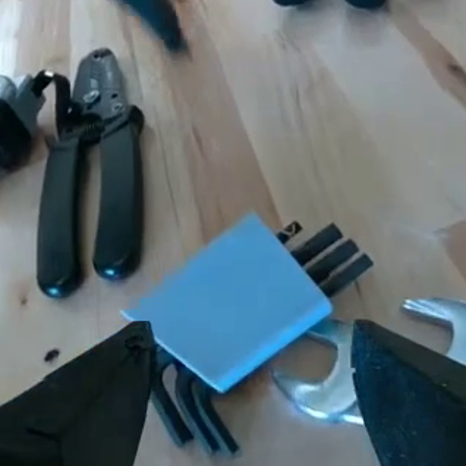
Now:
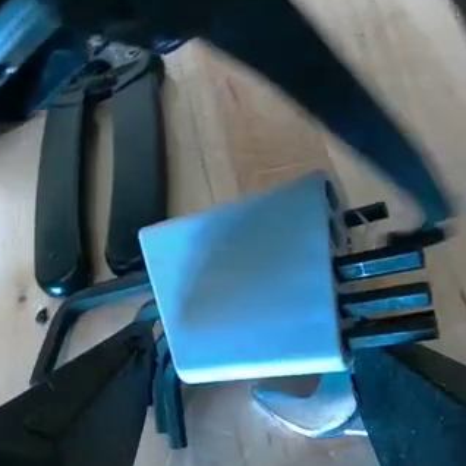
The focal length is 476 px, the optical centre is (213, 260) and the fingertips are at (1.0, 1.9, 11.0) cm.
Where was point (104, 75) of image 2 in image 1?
[95, 125]
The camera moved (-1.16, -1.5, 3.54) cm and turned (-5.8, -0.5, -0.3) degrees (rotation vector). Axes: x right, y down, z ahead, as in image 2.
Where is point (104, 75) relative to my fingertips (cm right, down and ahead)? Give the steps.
Match in image 1: (95, 125)
Lens distortion: small
With the camera's turn undone = (95, 125) rotated by (5.8, 0.5, 0.3) degrees = (96, 71)
Disparity in x = 96 - 104 = -8 px, too small to triangulate
Depth by eye ~ 17.1 cm
Right of the camera = (x - centre x) * depth / focal length = (104 - 213) * 17.1 / 476 = -3.9 cm
Down from the camera = (y - centre y) * depth / focal length = (75 - 260) * 17.1 / 476 = -6.6 cm
Offset = (right, down, depth) - fingertips = (-3.9, -6.6, 17.1) - (1.0, 1.9, 11.0) = (-4.9, -8.5, 6.1) cm
Between the fingers? no
